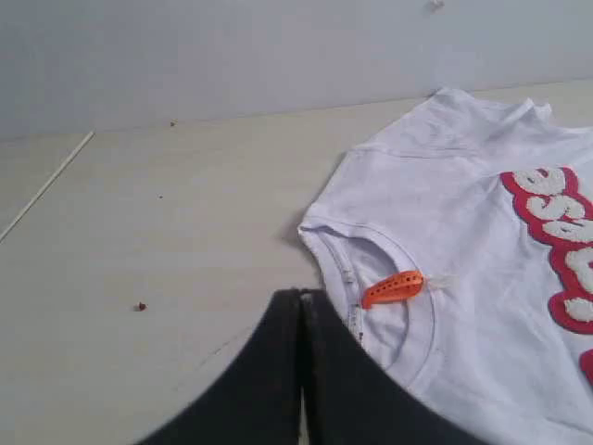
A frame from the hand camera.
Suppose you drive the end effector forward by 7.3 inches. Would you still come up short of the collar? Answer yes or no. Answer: Yes.
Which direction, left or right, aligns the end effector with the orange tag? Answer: Right.
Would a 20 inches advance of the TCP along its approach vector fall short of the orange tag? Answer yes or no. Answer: No.
